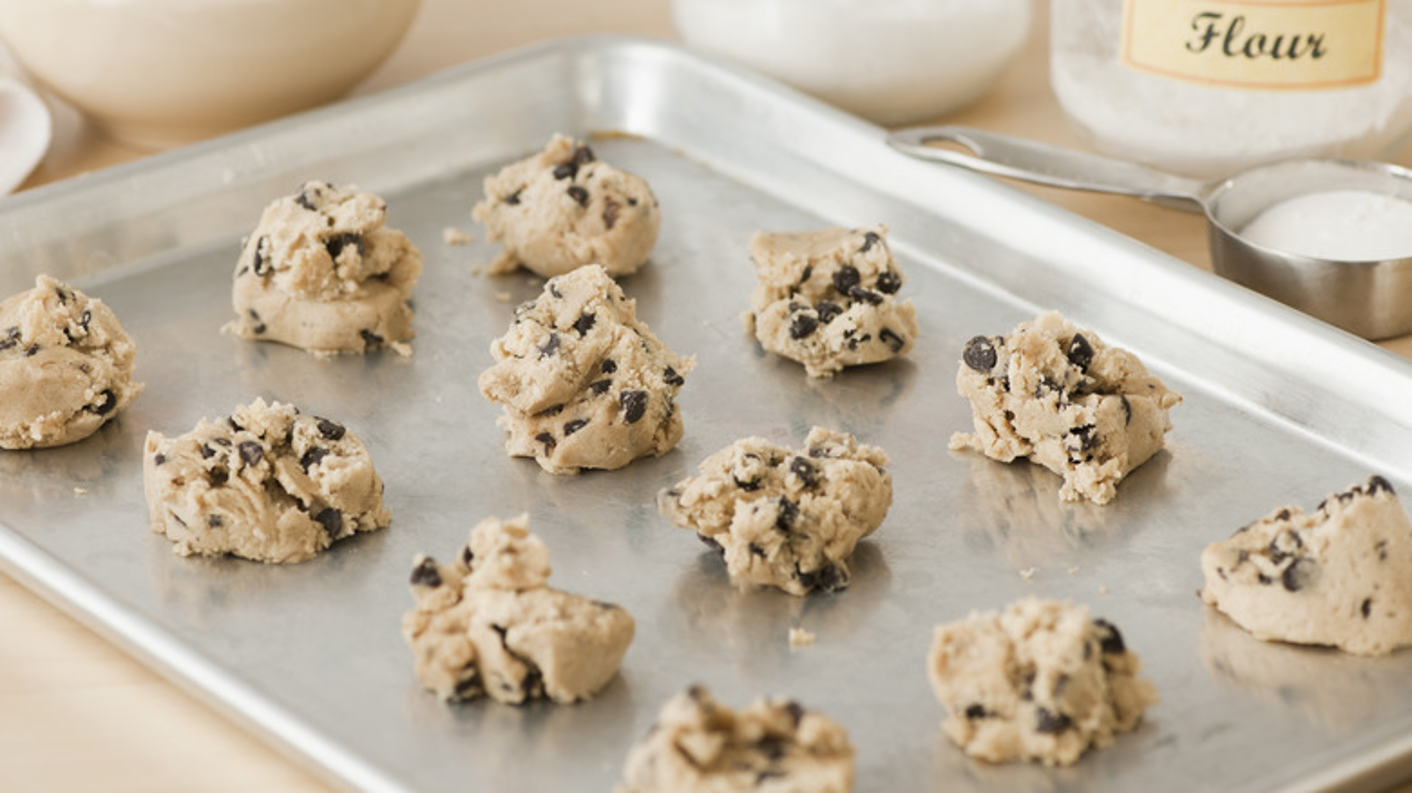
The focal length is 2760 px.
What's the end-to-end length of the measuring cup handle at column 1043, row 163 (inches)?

I'd say 3.1 inches.

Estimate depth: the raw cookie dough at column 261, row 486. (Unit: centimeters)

Around 57.5 centimeters.

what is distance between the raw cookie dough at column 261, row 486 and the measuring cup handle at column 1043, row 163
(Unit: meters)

I'd say 0.225 meters.

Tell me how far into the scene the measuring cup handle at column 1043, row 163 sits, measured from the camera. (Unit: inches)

It's 27.2 inches away.

